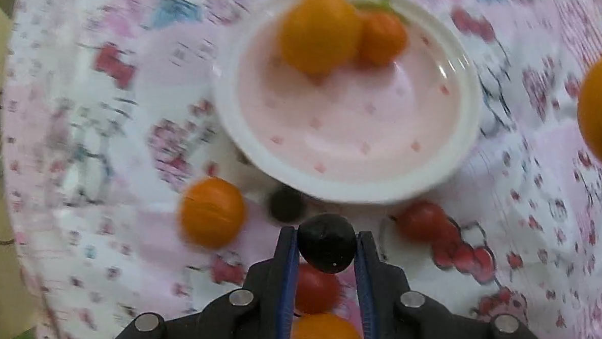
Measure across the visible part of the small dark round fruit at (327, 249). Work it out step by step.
True size ≈ 2.3 cm
Endpoints: (327, 213), (327, 272)
Size in pixels = 272 − 213 = 59 px
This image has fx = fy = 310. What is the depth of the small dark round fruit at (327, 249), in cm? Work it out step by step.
Distance = focal length × true size ÷ size in pixels = 310 × 2.3 ÷ 59 = 12.1 cm
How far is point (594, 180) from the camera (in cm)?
21.4
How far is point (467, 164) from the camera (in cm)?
21.8
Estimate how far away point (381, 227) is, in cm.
20.6
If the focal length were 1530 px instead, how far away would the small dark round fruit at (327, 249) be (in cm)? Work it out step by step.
Distance = focal length × true size ÷ size in pixels = 1530 × 2.3 ÷ 59 = 59.6 cm
